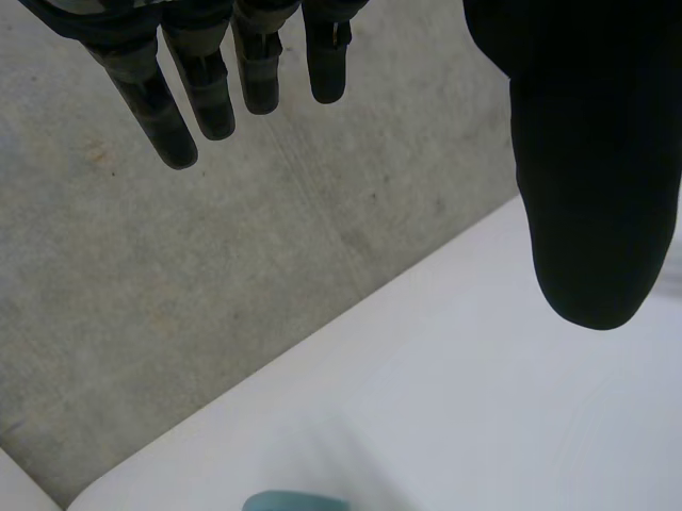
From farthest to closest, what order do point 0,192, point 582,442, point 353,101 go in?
point 353,101
point 0,192
point 582,442

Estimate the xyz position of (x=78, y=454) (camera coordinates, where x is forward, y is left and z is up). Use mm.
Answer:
(620, 395, -292)

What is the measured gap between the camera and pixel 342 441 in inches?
18.52

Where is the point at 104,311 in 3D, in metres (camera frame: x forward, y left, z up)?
(0.608, 0.347, -0.077)

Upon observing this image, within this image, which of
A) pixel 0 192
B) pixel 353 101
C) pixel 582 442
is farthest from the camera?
pixel 353 101

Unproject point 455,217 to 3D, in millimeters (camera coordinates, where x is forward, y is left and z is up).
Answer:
(811, -220, 80)

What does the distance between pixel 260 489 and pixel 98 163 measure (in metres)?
0.477

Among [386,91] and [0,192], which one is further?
[386,91]

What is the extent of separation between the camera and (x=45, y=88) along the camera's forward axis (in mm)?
544

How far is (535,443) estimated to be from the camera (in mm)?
393

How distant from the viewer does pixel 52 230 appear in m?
0.570

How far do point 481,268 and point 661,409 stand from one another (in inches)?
13.14

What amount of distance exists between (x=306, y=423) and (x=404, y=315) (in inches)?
8.96

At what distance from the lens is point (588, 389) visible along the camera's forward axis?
16.73 inches

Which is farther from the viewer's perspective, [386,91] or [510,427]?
[386,91]

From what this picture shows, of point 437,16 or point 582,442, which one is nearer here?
point 582,442

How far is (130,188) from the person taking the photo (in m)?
0.598

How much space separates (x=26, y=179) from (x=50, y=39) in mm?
184

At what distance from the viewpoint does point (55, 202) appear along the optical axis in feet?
1.861

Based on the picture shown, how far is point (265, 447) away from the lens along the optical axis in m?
0.514

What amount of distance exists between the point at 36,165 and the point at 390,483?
0.589 meters

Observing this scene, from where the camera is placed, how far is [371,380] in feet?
1.799

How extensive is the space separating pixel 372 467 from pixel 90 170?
1.739 feet
